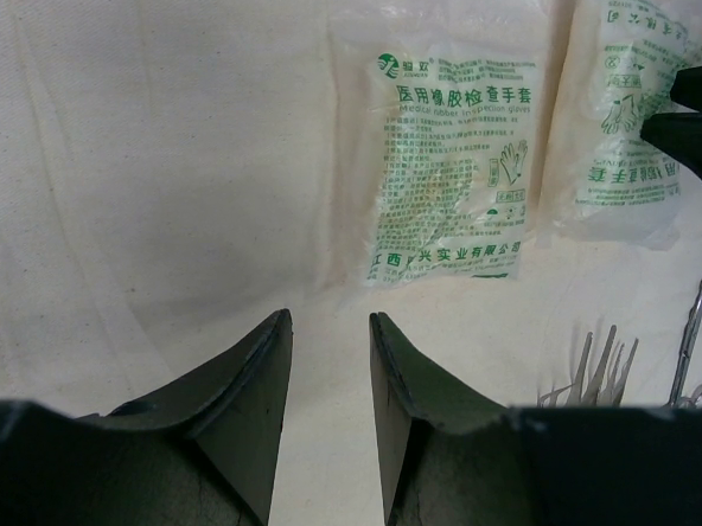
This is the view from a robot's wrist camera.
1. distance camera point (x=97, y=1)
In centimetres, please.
About 12.7 centimetres.
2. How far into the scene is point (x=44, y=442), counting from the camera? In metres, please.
About 0.034 metres.
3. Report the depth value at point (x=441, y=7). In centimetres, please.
About 16.9 centimetres.
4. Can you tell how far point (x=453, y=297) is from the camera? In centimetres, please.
About 21.9 centimetres.
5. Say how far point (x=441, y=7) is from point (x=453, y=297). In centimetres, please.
About 12.1 centimetres.
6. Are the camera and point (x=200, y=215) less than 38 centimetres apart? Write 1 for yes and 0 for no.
1
